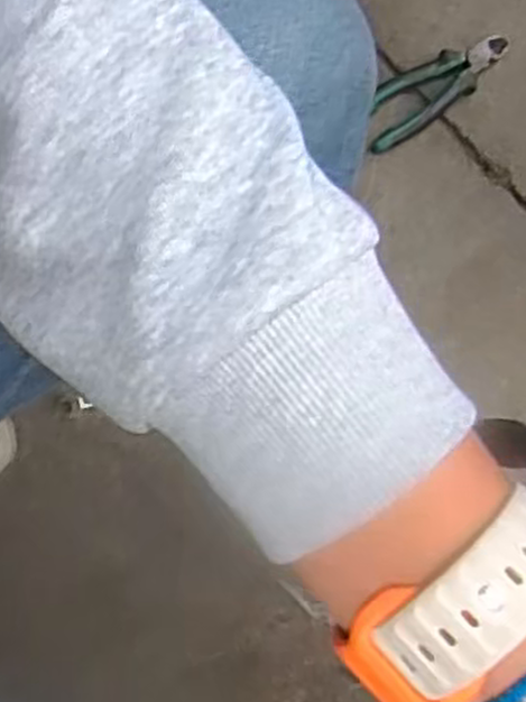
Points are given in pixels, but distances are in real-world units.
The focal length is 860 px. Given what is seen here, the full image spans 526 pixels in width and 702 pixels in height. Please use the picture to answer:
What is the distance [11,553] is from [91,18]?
54.0cm

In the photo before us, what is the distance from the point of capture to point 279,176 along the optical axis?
0.22m

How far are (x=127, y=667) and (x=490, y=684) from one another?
0.48 metres

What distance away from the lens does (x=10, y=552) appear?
0.67m

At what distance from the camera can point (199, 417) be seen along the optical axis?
0.763 ft

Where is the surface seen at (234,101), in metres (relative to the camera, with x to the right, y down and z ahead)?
(-0.008, -0.067, 0.225)

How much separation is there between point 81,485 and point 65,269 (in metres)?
0.47

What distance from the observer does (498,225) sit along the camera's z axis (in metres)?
0.77

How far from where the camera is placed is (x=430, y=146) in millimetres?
765

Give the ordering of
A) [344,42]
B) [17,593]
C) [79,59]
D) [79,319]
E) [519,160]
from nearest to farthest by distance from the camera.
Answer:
[79,59]
[79,319]
[344,42]
[17,593]
[519,160]

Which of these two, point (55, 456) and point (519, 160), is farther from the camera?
point (519, 160)

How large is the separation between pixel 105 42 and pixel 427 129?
0.59 m

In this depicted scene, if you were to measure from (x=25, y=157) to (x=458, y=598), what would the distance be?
0.15m

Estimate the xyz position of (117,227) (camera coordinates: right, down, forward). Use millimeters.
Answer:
(-38, -32, 219)

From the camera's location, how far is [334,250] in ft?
0.74

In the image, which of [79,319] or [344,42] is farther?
[344,42]

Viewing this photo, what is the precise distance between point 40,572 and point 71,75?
52.8 cm

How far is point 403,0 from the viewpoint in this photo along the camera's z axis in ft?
2.62

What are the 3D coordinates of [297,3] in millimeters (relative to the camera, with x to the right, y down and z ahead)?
(12, -124, 301)

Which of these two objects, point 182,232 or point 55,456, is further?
point 55,456

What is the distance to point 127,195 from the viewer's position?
217mm

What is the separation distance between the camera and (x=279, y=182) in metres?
0.22

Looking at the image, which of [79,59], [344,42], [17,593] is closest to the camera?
[79,59]
